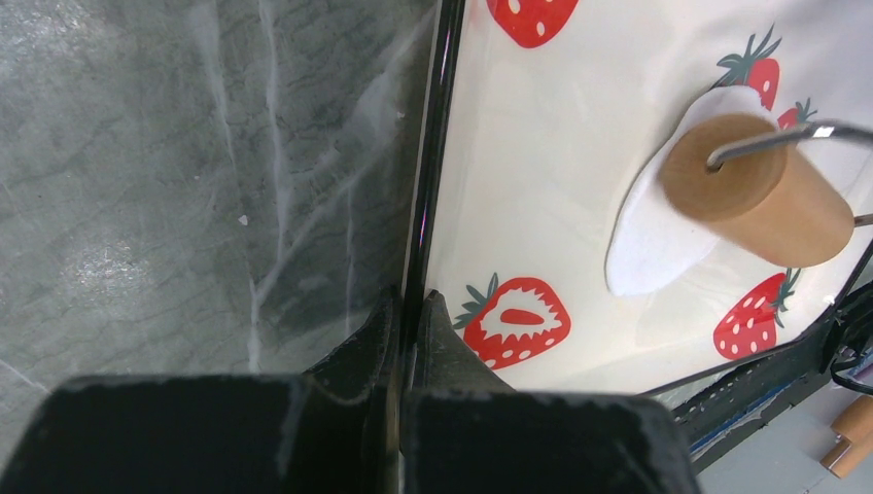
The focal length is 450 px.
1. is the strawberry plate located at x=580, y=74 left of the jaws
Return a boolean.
false
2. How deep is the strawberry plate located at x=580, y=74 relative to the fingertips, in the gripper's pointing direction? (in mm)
56 mm
